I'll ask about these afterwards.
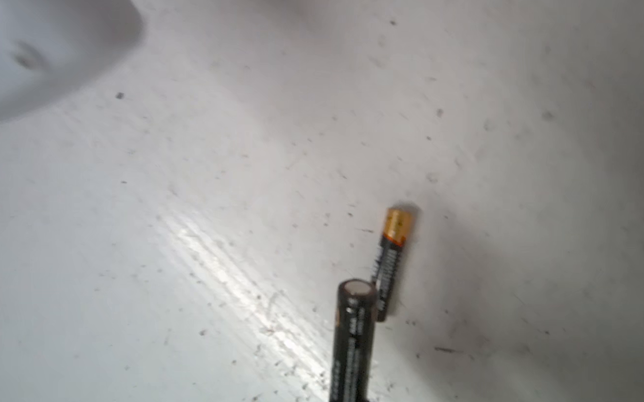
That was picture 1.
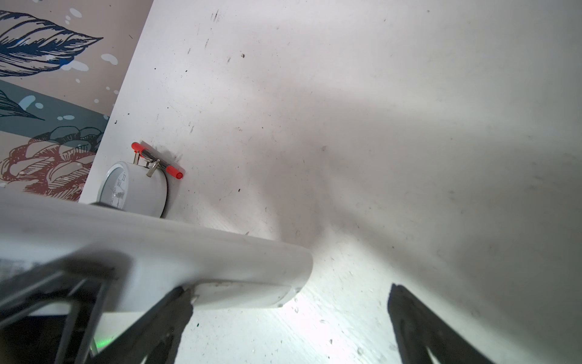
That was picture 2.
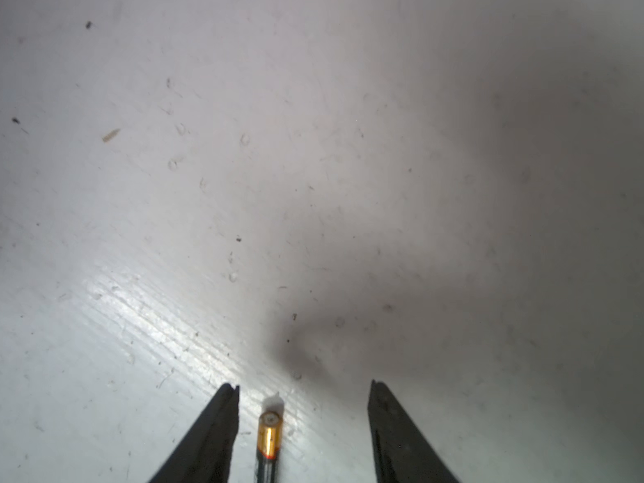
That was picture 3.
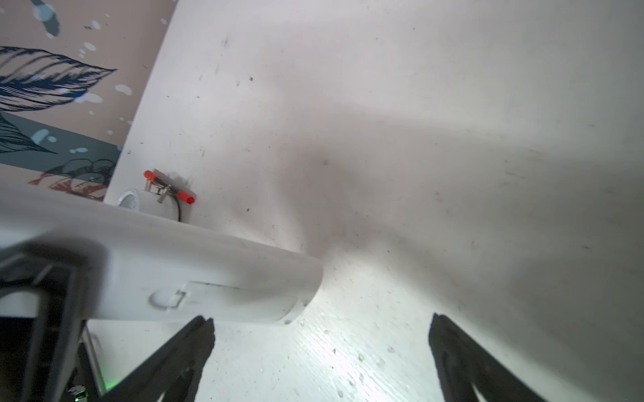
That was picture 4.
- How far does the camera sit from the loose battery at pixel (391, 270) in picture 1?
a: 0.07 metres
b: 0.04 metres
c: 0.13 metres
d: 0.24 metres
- c
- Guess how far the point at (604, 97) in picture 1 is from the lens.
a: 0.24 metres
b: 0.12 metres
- b
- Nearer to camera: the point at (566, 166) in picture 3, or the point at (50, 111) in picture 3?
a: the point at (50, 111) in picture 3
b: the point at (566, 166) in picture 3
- a
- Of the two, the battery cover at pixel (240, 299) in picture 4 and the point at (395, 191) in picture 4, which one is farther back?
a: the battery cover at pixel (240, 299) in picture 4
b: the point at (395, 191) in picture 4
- b
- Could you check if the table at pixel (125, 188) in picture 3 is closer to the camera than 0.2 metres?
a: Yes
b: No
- a
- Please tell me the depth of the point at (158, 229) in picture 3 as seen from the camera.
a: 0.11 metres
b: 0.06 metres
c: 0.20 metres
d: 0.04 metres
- a
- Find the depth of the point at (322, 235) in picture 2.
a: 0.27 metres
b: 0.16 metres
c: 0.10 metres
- b
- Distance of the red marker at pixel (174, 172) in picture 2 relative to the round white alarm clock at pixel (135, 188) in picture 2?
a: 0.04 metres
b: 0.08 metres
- a
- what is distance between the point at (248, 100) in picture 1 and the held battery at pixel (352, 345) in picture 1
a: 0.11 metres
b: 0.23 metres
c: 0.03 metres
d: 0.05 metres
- a
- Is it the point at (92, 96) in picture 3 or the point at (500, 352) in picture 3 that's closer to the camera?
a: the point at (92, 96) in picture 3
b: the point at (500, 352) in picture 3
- a
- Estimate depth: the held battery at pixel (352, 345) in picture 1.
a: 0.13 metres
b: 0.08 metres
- b
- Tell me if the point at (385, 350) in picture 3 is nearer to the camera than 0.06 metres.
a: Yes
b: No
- b
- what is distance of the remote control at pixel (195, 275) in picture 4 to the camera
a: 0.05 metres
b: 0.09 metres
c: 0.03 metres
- b
